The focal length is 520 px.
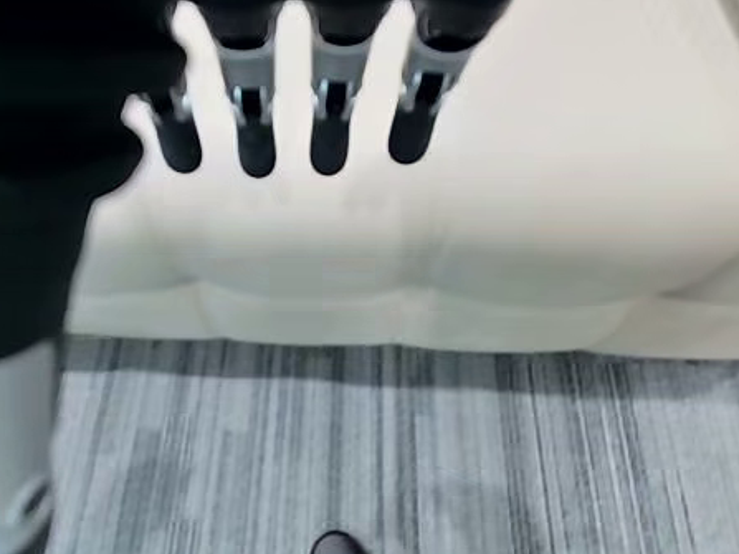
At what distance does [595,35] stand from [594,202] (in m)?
0.105

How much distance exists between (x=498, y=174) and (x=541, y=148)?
2.8 cm

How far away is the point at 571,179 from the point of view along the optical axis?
311mm

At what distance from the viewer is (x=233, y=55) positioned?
0.122 meters

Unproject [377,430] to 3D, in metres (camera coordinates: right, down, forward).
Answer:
(0.008, 0.182, 0.633)

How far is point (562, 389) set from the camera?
674 millimetres

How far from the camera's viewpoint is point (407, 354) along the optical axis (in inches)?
26.48

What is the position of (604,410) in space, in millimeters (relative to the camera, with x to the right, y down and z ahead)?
(272, 157, 669)

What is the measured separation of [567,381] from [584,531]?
0.533 feet

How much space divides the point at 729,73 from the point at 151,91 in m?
0.370

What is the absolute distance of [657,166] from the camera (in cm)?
31.5

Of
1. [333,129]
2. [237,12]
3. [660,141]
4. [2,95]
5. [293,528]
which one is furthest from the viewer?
[293,528]

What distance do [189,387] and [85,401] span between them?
0.129 metres

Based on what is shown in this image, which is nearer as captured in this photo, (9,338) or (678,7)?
(9,338)

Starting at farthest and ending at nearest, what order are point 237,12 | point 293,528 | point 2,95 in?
1. point 293,528
2. point 237,12
3. point 2,95

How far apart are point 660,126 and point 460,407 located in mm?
418

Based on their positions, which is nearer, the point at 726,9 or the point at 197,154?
the point at 197,154

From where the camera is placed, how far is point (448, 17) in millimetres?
89

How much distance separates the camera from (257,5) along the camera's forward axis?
80 mm

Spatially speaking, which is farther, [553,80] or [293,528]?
[293,528]

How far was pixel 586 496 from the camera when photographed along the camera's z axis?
633 mm

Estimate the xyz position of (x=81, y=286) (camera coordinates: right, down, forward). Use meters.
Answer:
(-0.240, 0.009, 0.410)

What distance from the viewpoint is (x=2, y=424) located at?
0.203 feet
